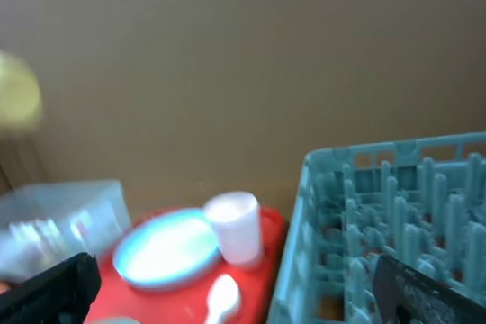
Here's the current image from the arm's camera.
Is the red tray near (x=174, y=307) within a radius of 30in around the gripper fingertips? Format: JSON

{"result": true}

